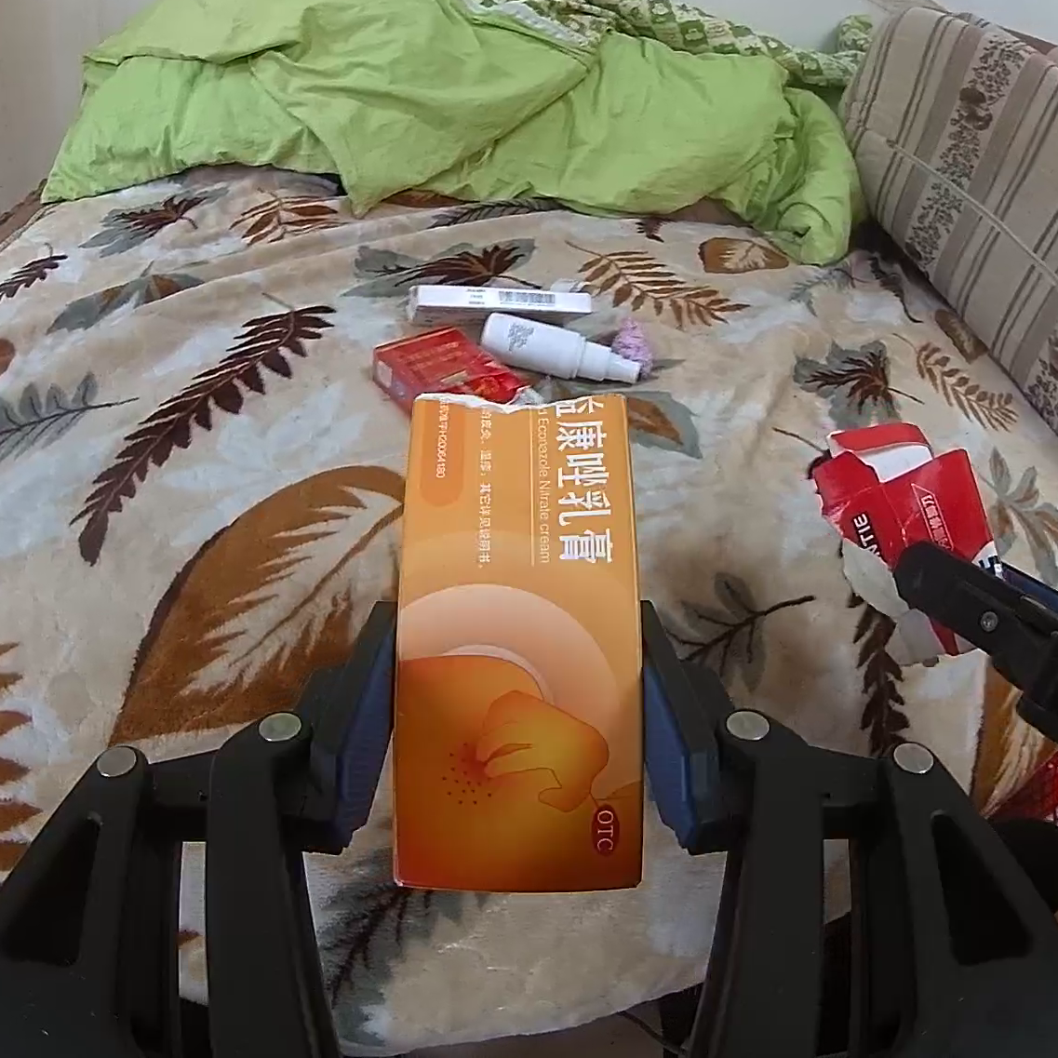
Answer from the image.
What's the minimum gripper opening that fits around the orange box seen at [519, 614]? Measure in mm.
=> Maybe 45mm.
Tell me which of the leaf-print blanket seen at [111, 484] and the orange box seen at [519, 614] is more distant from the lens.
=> The leaf-print blanket, I'd say.
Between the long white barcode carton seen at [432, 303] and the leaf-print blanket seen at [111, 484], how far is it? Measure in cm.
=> They're about 20.8cm apart.
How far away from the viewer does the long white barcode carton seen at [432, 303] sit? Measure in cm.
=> About 33.0cm from the camera.
